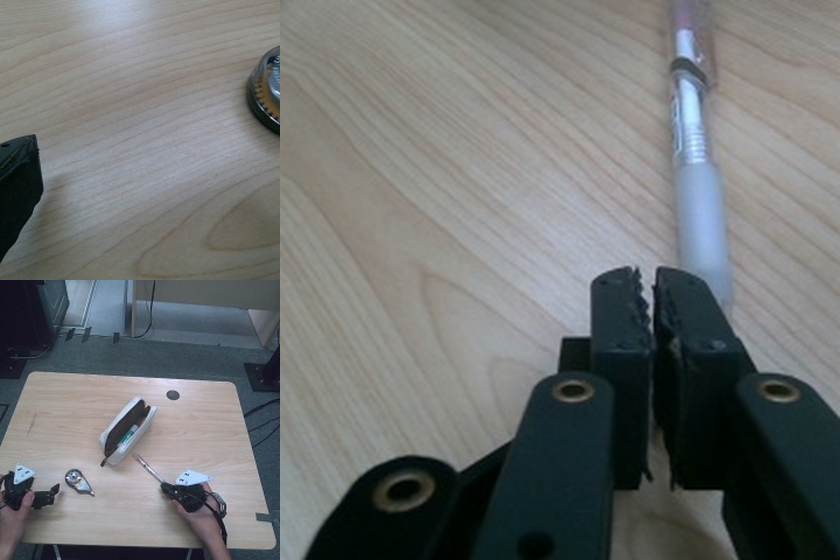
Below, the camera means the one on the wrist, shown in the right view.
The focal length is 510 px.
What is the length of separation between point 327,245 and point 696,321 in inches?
4.18

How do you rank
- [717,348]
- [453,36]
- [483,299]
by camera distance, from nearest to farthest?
[717,348]
[483,299]
[453,36]

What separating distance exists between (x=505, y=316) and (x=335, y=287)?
0.152 ft

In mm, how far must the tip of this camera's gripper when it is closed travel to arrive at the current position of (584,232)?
30

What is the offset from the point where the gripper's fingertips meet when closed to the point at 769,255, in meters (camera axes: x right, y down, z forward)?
(0.032, -0.012, 0.008)

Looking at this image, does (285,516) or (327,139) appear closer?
(285,516)

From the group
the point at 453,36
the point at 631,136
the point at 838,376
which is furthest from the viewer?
the point at 453,36

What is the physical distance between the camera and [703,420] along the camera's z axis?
7.2 centimetres

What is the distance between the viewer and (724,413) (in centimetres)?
7.1

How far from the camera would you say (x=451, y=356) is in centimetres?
11.8

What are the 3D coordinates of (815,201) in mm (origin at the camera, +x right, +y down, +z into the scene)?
(66, -20, 125)

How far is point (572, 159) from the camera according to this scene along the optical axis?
14.5 cm

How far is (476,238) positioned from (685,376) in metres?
0.079

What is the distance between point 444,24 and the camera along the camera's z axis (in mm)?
190

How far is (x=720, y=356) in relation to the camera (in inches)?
2.74

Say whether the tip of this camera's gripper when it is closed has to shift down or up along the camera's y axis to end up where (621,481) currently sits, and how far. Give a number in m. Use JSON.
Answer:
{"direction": "down", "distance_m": 0.024}

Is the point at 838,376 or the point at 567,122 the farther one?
the point at 567,122

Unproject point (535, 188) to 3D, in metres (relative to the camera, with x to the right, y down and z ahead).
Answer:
(-0.006, -0.026, 0.142)

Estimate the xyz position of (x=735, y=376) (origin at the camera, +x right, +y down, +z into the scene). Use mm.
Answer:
(25, 14, 70)

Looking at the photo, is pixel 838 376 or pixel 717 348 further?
pixel 838 376

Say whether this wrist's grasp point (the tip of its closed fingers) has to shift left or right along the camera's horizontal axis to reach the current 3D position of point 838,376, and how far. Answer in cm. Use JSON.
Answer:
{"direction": "right", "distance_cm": 4.0}

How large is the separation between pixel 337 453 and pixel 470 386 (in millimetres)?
30

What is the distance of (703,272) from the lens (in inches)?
4.56

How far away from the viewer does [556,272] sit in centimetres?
12.6

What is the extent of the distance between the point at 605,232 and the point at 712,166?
0.111 feet

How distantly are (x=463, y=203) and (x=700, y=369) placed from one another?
0.302ft

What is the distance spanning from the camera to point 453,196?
0.144m
